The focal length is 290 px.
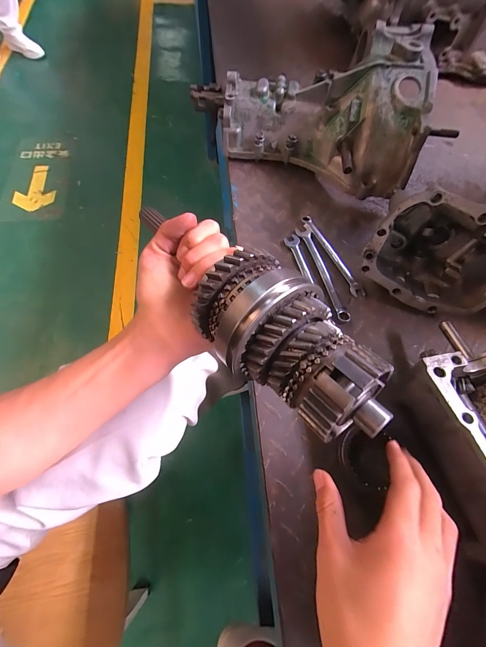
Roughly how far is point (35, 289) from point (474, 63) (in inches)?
59.62

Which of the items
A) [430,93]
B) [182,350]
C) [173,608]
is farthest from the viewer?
[173,608]

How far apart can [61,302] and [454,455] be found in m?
1.336

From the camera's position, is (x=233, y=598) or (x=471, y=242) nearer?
(x=471, y=242)

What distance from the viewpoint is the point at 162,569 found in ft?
2.602

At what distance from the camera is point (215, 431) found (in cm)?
93.4

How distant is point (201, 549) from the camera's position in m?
0.813

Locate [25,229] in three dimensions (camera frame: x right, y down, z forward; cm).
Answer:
(-96.5, -41.8, 129.1)

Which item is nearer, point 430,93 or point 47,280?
point 430,93

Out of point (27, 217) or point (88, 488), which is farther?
point (27, 217)

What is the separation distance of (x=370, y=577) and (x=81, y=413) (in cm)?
23.8

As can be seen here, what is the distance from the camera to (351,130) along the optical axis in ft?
1.416

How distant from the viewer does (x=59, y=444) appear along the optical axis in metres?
0.255

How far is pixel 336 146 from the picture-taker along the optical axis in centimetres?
45.4

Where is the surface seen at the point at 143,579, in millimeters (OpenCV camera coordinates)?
(-266, 683, 776)

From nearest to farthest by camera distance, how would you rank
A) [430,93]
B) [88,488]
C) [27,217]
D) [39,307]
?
[88,488] < [430,93] < [39,307] < [27,217]

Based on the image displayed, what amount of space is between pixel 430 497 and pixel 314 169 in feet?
1.558

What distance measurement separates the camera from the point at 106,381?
0.236 meters

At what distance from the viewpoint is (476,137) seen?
0.579 meters

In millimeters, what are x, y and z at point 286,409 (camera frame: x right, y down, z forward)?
(51, 101, 341)

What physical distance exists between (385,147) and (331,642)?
0.533 metres

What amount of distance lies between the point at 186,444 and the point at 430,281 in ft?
2.650

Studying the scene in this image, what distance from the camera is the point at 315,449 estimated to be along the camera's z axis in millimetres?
323
